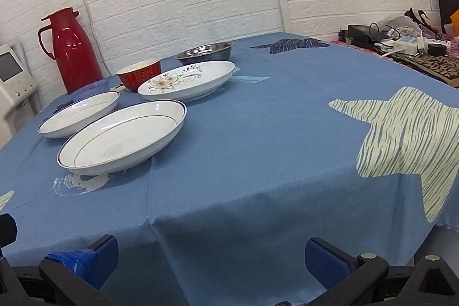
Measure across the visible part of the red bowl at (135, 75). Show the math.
True size ≈ 9.4 cm
Edge pixels: (122, 83), (160, 64)
Size in the image = √((160 − 122)² + (83 − 64)²) = 42 px
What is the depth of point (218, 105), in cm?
44.1
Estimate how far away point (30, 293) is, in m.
0.073
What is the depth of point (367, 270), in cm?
7.8
